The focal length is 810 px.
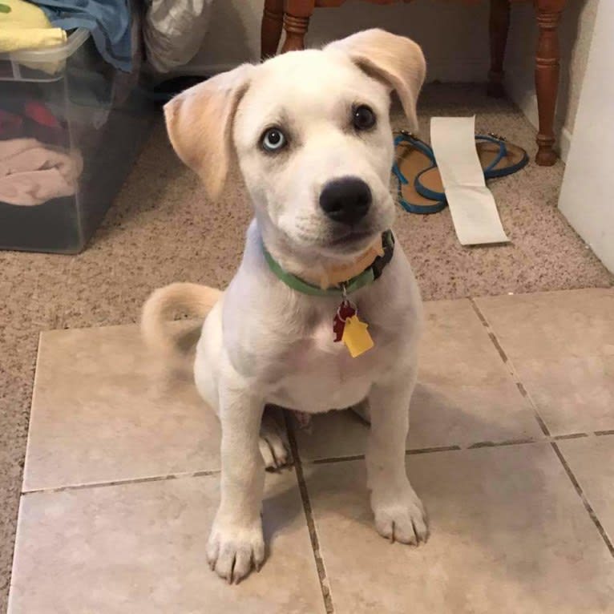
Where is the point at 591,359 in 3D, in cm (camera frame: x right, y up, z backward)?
(54, -10, -153)

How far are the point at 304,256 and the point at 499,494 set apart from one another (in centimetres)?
55

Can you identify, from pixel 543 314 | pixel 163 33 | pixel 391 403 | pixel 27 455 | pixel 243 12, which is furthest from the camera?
pixel 243 12

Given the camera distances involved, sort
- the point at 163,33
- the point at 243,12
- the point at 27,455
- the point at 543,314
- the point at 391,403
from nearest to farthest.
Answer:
the point at 391,403
the point at 27,455
the point at 543,314
the point at 163,33
the point at 243,12

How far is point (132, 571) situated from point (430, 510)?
45 centimetres

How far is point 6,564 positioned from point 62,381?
1.29ft

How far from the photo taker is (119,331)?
1609 mm

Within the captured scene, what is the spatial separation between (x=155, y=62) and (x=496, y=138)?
961 millimetres

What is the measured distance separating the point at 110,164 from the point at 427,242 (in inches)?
32.6

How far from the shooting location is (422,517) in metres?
1.20

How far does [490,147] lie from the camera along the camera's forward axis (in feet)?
7.42

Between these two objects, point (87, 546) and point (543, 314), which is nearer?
point (87, 546)

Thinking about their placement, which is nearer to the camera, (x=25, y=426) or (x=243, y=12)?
(x=25, y=426)

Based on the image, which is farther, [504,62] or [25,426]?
[504,62]

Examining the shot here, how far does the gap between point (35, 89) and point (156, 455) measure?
0.84 meters

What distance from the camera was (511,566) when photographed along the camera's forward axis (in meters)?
1.16

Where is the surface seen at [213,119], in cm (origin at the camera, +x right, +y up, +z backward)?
(-11, 21, -93)

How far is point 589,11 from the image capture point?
2092mm

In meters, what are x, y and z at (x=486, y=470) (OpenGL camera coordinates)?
(0.29, -0.26, -1.30)

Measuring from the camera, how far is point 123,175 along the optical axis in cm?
217

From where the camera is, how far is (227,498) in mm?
1141

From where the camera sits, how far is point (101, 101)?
6.37ft

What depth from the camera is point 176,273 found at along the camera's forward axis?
1.80m
